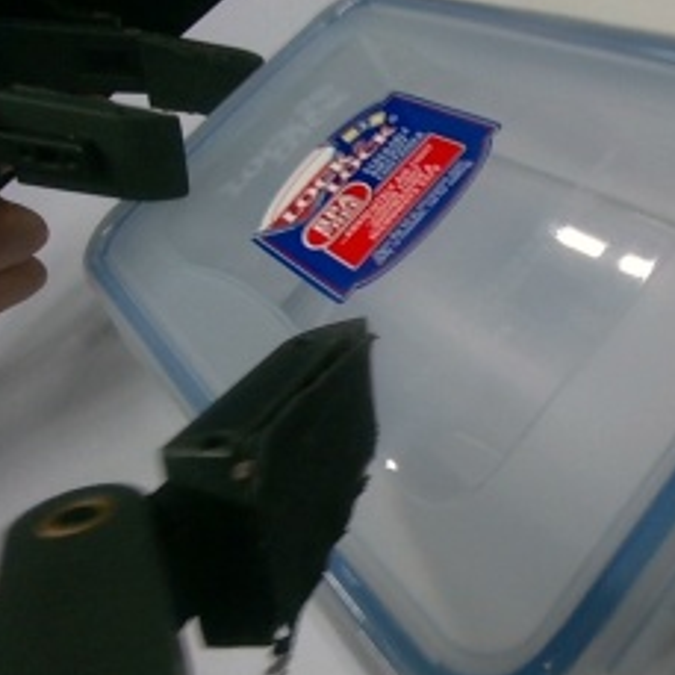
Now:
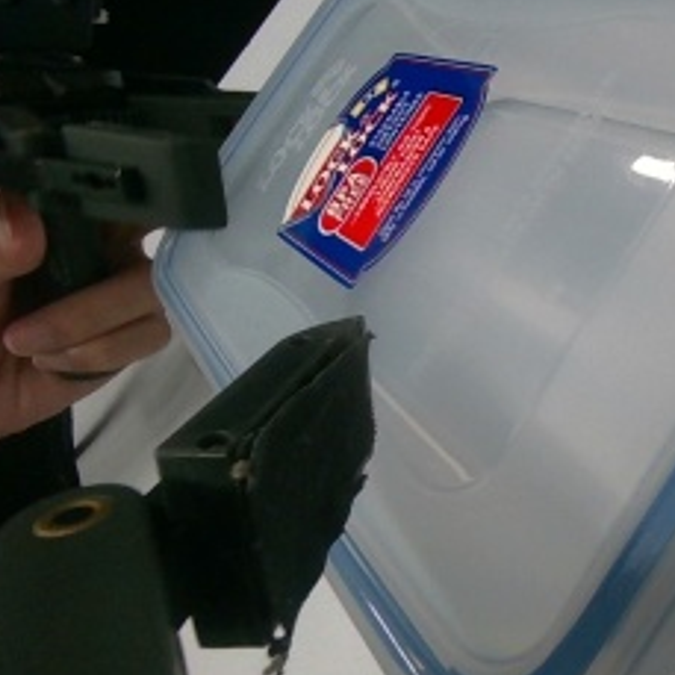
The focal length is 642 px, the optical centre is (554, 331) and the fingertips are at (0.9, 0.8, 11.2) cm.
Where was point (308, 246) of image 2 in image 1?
[290, 257]
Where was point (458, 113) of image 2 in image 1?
[461, 158]
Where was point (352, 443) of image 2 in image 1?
[354, 444]
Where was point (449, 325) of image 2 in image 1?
[446, 352]
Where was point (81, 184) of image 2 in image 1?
[27, 156]
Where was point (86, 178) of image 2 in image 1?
[36, 151]
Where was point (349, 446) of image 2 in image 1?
[351, 447]
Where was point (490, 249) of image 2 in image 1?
[490, 288]
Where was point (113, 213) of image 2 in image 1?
[65, 186]
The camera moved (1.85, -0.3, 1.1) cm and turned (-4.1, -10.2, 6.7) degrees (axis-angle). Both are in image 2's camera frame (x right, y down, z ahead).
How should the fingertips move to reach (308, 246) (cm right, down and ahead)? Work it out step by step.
Match in image 1: (290, 257)
Lens distortion: small
Without the rotation = (290, 257) rotated by (4.1, 10.2, -6.7) degrees = (405, 239)
Shift in x = 405 − 308 = 97 px
Pixels from centre = 405 − 554 = -149 px
Depth = (focal length × move right − pixels from centre × move ahead) ÷ shift = (642 × 1.85 − (-149) × 1.1) ÷ 97 = (1187.7 − (-163.9)) ÷ 97 = 1351.6 ÷ 97 = 13.9 cm
Right of the camera = (x − centre x) × depth ÷ focal length = (308 − 554) × 13.9 ÷ 642 = -5.3 cm
Down from the camera = (y − centre y) × depth ÷ focal length = (246 − 331) × 13.9 ÷ 642 = -1.8 cm
Offset = (right, down, depth) − fingertips = (-5.3, -1.8, 13.9) − (0.9, 0.8, 11.2) = (-6.2, -2.6, 2.7) cm
Between the fingers? no
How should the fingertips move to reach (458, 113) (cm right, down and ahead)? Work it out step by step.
Match in image 1: (461, 158)
Lens distortion: small
Without the rotation = (461, 158) rotated by (4.1, 10.2, -6.7) degrees = (553, 116)
Shift in x = 553 − 458 = 95 px
Pixels from centre = 553 − 554 = -1 px
Depth = (focal length × move right − pixels from centre × move ahead) ÷ shift = (642 × 1.85 − (-1) × 1.1) ÷ 95 = (1187.7 − (-1.1)) ÷ 95 = 1188.8 ÷ 95 = 12.5 cm
Right of the camera = (x − centre x) × depth ÷ focal length = (458 − 554) × 12.5 ÷ 642 = -1.9 cm
Down from the camera = (y − centre y) × depth ÷ focal length = (113 − 331) × 12.5 ÷ 642 = -4.2 cm
Offset = (right, down, depth) − fingertips = (-1.9, -4.2, 12.5) − (0.9, 0.8, 11.2) = (-2.8, -5.0, 1.3) cm
Between the fingers? no
